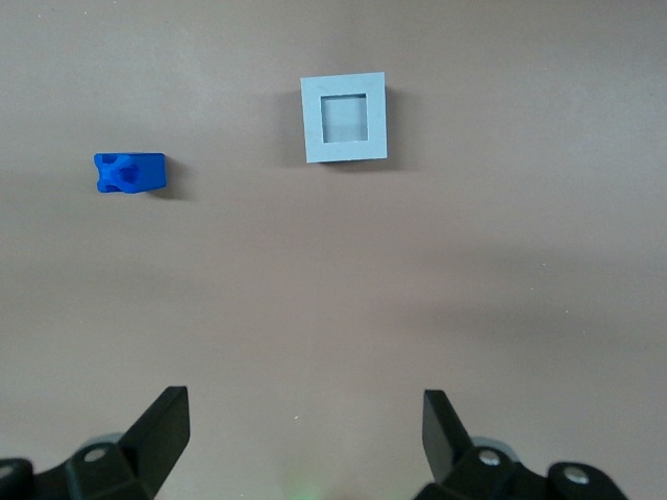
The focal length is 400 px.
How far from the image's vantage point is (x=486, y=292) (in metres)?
0.557

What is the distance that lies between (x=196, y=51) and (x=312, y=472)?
25.18 inches

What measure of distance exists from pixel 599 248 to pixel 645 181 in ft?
0.326

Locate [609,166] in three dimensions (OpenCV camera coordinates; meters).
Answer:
(0.347, -0.109, 0.510)

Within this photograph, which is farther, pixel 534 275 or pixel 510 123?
pixel 534 275

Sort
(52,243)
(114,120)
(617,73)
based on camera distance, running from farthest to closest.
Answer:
(52,243) > (114,120) > (617,73)

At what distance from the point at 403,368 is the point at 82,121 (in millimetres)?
561

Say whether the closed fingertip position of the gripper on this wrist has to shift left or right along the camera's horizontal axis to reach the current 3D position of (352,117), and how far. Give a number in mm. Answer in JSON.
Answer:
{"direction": "right", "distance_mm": 26}

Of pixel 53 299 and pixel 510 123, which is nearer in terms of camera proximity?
pixel 510 123

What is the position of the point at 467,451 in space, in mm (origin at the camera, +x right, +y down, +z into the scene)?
(34, 53, 105)

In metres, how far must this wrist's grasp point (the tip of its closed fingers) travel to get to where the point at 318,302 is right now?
0.420

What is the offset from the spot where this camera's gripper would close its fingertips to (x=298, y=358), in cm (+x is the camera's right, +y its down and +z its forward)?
(-4.9, 10.7, 44.0)

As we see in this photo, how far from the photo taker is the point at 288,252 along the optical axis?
559 millimetres

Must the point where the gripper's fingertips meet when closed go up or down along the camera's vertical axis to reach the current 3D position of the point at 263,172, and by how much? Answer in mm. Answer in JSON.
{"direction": "up", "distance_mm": 158}

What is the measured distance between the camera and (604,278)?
1.783 feet

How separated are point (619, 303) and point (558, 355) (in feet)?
0.358

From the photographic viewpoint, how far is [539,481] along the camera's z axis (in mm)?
97

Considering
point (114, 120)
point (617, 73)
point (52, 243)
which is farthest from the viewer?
point (52, 243)

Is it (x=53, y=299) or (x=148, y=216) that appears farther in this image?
(x=53, y=299)

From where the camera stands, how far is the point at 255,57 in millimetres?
502

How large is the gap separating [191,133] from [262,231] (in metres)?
0.159

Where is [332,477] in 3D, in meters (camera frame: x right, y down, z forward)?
(-0.008, 0.365, 0.641)

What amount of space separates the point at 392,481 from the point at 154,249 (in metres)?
0.513

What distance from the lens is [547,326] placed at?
563mm

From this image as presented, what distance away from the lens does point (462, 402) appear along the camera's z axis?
0.597 m

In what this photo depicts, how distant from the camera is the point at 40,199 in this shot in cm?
56.0

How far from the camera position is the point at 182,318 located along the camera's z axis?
59.1 cm
